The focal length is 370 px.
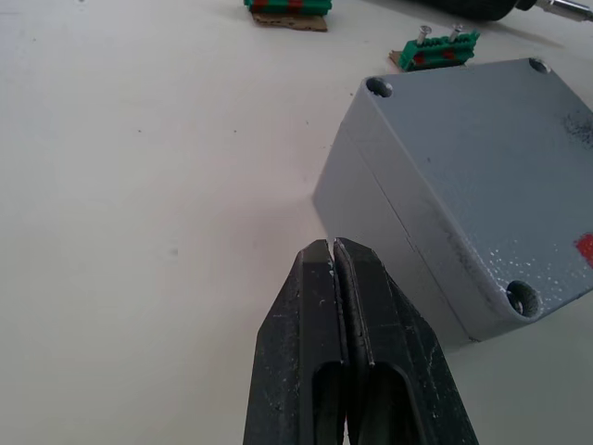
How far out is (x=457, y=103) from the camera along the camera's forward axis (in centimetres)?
10.4

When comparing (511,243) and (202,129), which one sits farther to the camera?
(202,129)

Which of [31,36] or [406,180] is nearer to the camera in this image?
[406,180]

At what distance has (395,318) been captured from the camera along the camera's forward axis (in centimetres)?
6.7

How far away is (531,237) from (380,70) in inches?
5.41

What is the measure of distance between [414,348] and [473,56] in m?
0.193

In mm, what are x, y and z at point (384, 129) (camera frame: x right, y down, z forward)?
(23, -24, 95)

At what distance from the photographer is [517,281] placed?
0.076 meters

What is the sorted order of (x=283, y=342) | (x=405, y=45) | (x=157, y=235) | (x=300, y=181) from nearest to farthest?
1. (x=283, y=342)
2. (x=157, y=235)
3. (x=300, y=181)
4. (x=405, y=45)

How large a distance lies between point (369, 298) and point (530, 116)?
8.4cm

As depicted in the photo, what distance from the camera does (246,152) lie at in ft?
0.472

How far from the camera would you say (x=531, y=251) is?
8.1 cm

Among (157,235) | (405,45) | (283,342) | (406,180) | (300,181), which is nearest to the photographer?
(283,342)

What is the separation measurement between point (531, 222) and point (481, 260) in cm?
2.1

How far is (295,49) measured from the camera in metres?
0.185

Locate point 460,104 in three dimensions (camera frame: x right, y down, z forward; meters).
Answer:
(0.047, -0.034, 0.104)

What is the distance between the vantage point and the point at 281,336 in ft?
0.210

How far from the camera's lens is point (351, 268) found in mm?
81

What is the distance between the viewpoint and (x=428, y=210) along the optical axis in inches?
3.45

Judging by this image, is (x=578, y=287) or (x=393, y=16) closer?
(x=578, y=287)

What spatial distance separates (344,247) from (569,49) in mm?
272

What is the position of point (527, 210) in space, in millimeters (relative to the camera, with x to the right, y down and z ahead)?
(56, -3, 88)

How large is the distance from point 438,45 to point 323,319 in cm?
17.6
